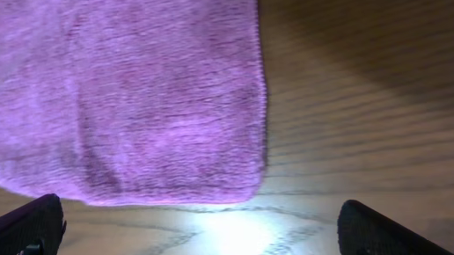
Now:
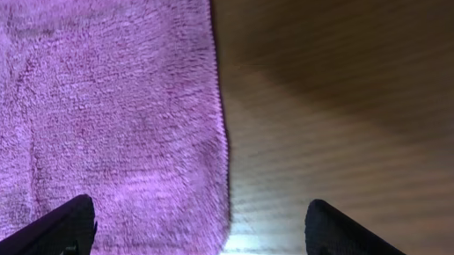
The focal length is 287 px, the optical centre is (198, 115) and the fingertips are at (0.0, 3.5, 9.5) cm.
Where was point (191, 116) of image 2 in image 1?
[231, 63]
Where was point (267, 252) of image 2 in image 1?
[301, 194]
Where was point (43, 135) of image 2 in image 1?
[89, 87]
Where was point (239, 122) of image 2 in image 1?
[277, 69]
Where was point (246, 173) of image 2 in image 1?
[283, 118]
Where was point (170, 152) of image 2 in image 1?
[210, 97]
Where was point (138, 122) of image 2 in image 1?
[180, 70]
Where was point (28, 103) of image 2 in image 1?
[77, 56]
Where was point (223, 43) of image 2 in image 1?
out of view
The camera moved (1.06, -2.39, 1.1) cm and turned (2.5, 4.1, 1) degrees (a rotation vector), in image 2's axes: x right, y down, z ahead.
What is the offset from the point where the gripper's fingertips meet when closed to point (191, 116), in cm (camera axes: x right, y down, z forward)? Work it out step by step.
Match in image 1: (231, 63)
Lens distortion: small
Without the rotation = (231, 63) rotated by (-2.5, -4.1, -1) degrees = (209, 76)
Parallax in y = 76 - 116 = -40 px
Pixels from centre = 76 - 115 = -39 px
Depth = (focal length * move down - pixels from centre * move ahead) / parallax = (287 * (-2.39) - (-39) * 1.1) / (-40) = (-685.93 - (-42.9)) / (-40) = -643.03 / (-40) = 16.1 cm
Right of the camera = (x - centre x) * depth / focal length = (191 - 198) * 16.1 / 287 = -0.4 cm
Down from the camera = (y - centre y) * depth / focal length = (116 - 115) * 16.1 / 287 = 0.1 cm
Offset = (right, down, depth) - fingertips = (-0.4, 0.1, 16.1) - (0.0, 3.5, 9.5) = (-0.4, -3.4, 6.6) cm
Would closing now pinch that exact spot? no
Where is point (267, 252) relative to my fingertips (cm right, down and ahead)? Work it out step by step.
Match in image 1: (301, 194)
Lens distortion: small
Without the rotation = (301, 194) rotated by (-2.5, -4.1, -1) degrees = (281, 204)
Parallax in y = 204 - 252 = -48 px
Pixels from centre = 204 - 115 = 89 px
Depth = (focal length * move down - pixels from centre * move ahead) / parallax = (287 * (-2.39) - 89 * 1.1) / (-48) = (-685.93 - 97.9) / (-48) = -783.83 / (-48) = 16.3 cm
Right of the camera = (x - centre x) * depth / focal length = (267 - 198) * 16.3 / 287 = 3.9 cm
Down from the camera = (y - centre y) * depth / focal length = (252 - 115) * 16.3 / 287 = 7.8 cm
Offset = (right, down, depth) - fingertips = (3.9, 7.8, 16.3) - (0.0, 3.5, 9.5) = (3.9, 4.3, 6.8) cm
Would closing now pinch that exact spot? no
